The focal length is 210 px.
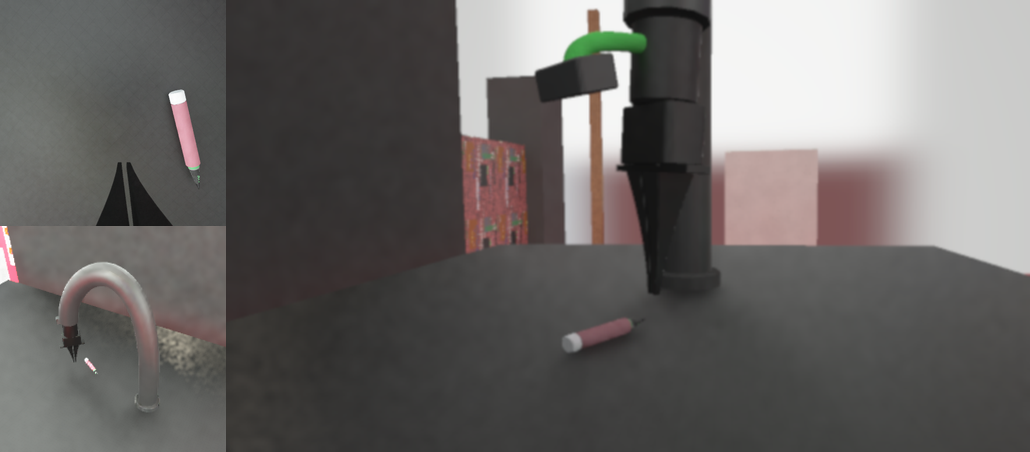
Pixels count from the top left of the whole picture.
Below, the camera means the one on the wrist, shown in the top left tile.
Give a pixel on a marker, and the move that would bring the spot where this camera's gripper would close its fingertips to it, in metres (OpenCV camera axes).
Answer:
(185, 133), offset (0.060, -0.020, 0.037)

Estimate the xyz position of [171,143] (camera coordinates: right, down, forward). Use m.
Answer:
(0.060, 0.032, 0.211)

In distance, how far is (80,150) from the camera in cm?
20.8

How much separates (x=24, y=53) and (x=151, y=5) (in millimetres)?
123

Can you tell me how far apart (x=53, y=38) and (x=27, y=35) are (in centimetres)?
2.3

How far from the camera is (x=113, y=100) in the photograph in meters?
0.199

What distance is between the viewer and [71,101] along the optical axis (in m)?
0.198

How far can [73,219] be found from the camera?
0.738ft

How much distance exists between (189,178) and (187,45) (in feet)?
0.445

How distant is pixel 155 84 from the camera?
0.647 feet

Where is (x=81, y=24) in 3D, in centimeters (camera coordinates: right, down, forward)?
(-2.8, -7.9, 18.3)

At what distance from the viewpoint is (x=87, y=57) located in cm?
19.0

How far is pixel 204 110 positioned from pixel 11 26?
19.8 cm

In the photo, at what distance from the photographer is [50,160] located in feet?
0.687

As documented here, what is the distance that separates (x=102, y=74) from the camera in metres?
0.193

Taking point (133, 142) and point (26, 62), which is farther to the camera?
point (133, 142)

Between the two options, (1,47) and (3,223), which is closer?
(1,47)
